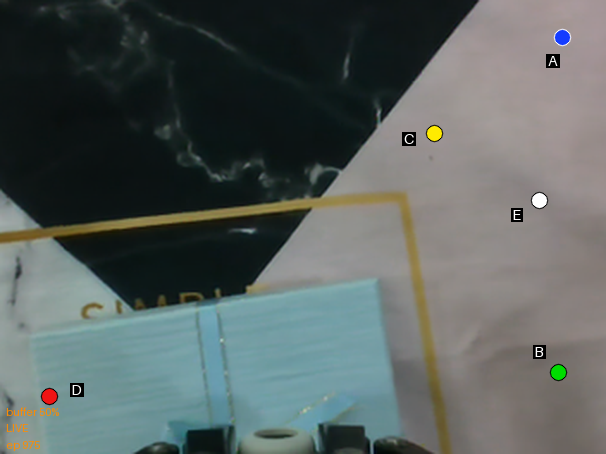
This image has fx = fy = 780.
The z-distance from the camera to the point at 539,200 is 16.4 inches.
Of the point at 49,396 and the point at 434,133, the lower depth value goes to the point at 49,396.
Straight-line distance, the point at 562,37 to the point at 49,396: 12.4 inches.
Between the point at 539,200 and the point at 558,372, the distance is 3.6 inches.
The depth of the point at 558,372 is 16.3 inches.
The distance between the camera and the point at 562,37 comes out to 16.5 inches.
